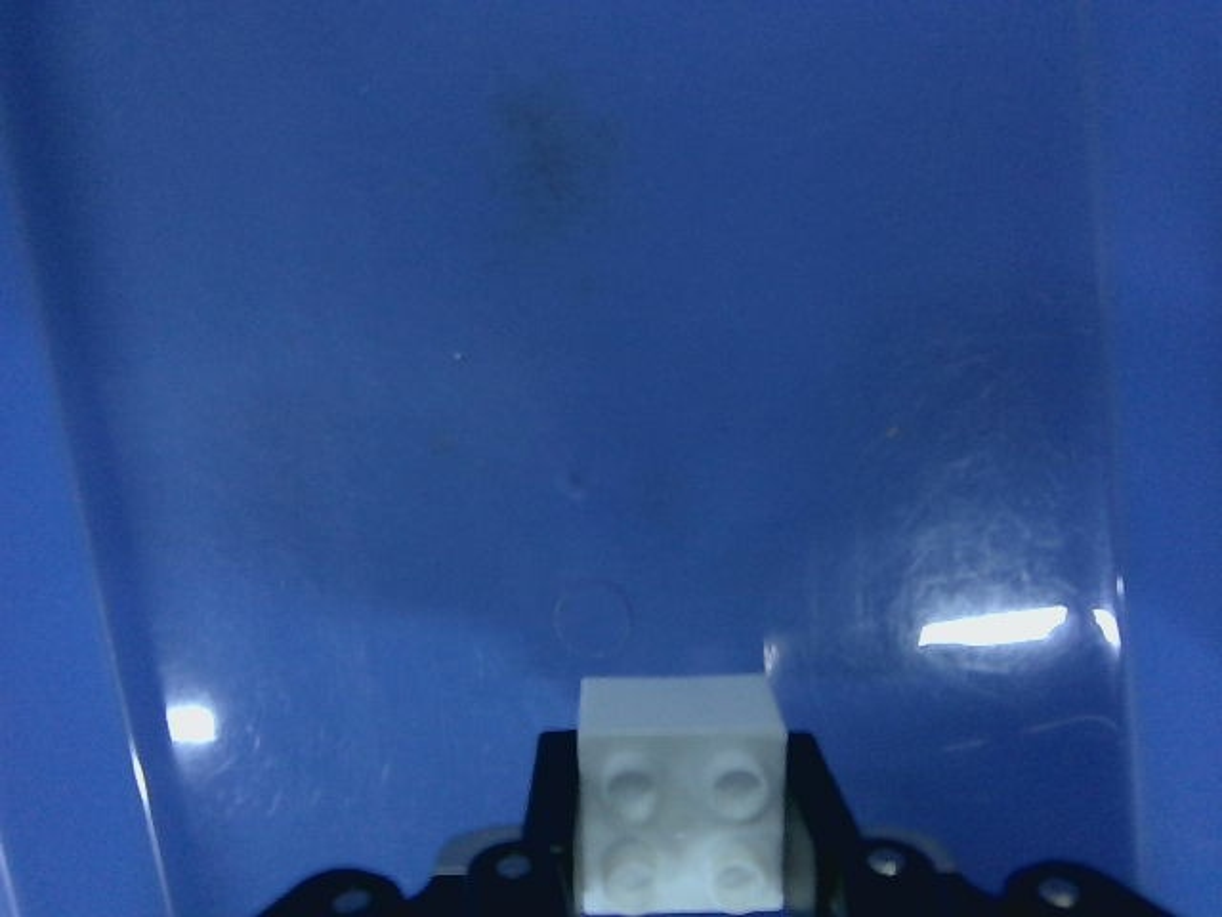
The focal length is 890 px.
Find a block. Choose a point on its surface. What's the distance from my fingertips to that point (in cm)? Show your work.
Where the fingertips would meet: at (684, 779), depth ≈ 16.0 cm
Block: at (680, 755), depth ≈ 13.8 cm
Ahead = object depth − fingertip depth = 13.8 − 16.0 = -2.2 cm
Right of the fingertips ≈ -0.2 cm
Down from the fingertips ≈ -1.2 cm
Distance = √(ahead² + right² + down²) = √((-2.2)² + (-0.2)² + (-1.2)²) = 2.5 cm
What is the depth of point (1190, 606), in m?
0.169
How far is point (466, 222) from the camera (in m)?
0.181
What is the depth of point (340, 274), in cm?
18.4
